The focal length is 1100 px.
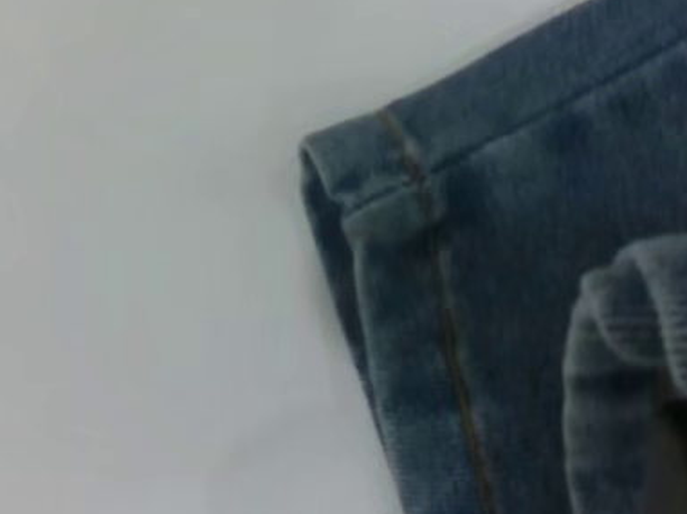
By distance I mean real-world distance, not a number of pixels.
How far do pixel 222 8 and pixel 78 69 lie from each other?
30 mm

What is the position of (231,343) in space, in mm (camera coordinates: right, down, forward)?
(-19, 15, 187)

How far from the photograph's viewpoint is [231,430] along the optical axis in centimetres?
18.4

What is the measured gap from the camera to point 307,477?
0.592 feet

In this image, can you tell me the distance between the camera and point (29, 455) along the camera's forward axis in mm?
191

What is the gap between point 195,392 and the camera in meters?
0.186

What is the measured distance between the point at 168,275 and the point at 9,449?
41 mm

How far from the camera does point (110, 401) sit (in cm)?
18.9

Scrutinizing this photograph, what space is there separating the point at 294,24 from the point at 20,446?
8.8 centimetres

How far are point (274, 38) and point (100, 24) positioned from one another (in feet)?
0.118

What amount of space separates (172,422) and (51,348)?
26mm

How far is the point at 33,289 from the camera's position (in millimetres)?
195

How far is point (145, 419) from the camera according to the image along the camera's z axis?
0.613 ft

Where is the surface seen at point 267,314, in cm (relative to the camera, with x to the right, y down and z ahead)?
(-1.3, 1.0, 18.8)

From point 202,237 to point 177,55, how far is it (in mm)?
35

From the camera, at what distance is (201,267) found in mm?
191

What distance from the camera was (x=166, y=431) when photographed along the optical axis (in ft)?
0.610

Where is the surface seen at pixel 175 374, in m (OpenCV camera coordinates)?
(-0.028, 0.020, 0.187)
